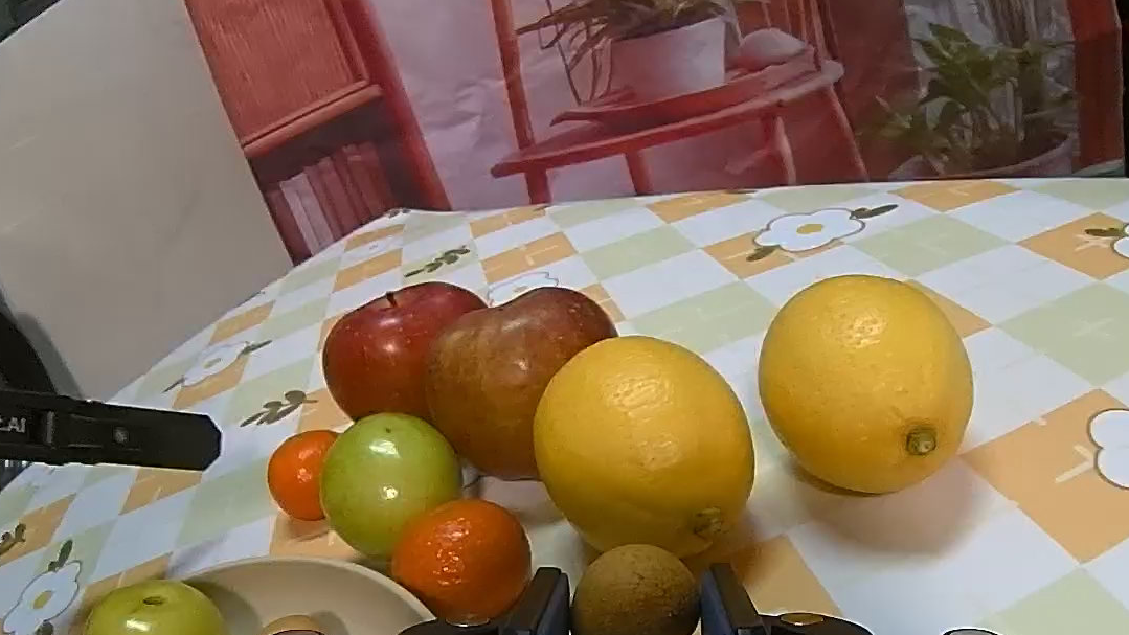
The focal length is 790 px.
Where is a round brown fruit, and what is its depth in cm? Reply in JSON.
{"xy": [493, 363], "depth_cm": 23.1}
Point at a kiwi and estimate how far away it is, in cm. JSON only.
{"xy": [638, 594], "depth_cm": 13.6}
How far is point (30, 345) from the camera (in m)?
1.043
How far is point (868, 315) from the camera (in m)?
0.186
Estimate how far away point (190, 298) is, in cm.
116.7
